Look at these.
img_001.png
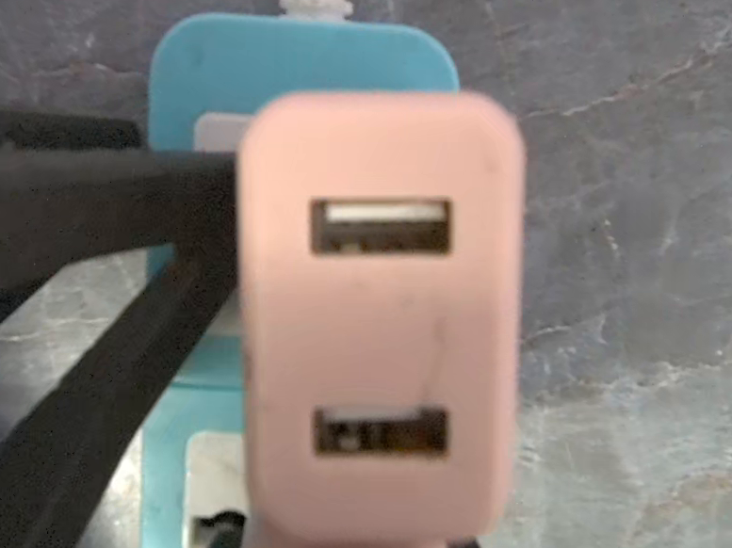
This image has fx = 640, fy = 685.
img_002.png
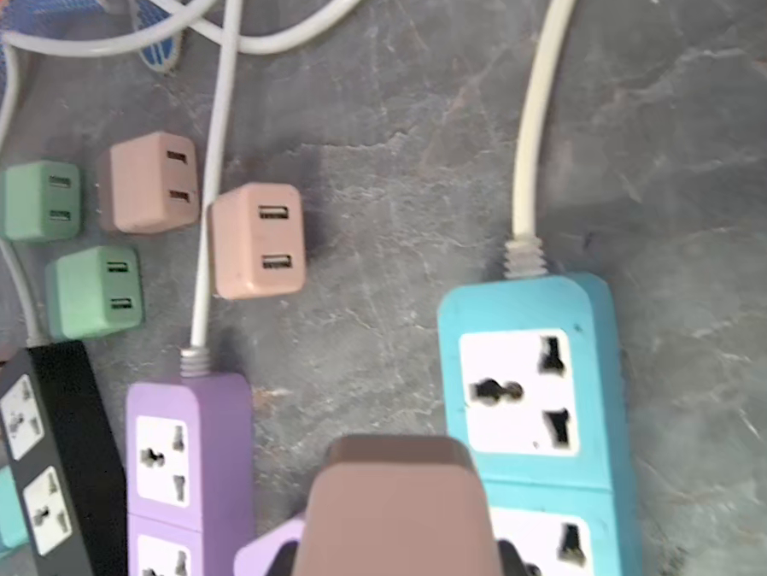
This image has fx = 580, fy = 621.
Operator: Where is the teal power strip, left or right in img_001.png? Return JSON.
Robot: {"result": "left"}
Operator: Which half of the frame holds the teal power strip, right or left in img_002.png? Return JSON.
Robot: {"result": "right"}
